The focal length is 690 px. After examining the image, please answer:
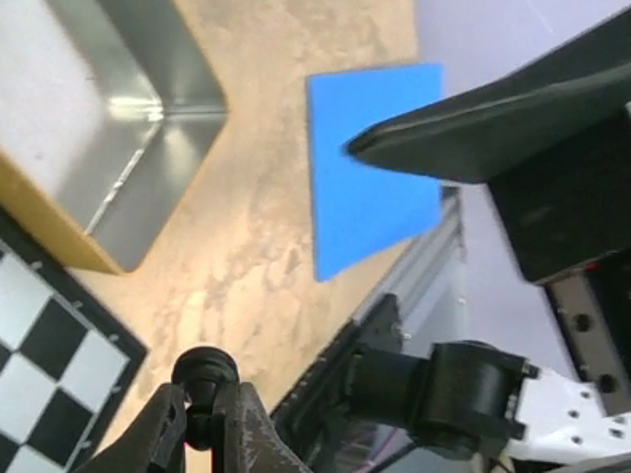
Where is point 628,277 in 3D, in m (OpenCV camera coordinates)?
(0.095, 0.013, 0.219)

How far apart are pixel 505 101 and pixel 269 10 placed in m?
0.320

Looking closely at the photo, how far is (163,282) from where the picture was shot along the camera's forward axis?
1.301 ft

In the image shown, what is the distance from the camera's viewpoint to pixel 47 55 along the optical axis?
1.021ft

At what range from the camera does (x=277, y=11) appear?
0.478 meters

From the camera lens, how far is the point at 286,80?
19.53 inches

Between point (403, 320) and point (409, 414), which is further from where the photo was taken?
point (403, 320)

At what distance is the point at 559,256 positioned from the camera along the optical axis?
0.220 m

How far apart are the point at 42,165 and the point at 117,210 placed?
46mm

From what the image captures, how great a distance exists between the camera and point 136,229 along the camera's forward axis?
32.7 centimetres

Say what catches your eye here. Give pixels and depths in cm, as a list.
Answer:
- black pawn (205, 371): 14.3 cm

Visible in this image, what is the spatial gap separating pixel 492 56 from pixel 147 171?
0.469 meters

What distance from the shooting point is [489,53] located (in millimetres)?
719

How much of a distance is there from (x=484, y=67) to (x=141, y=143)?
46.2cm

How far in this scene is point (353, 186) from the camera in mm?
589

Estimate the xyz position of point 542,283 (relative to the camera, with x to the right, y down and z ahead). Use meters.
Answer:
(0.071, 0.015, 0.225)

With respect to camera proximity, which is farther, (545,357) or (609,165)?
(545,357)
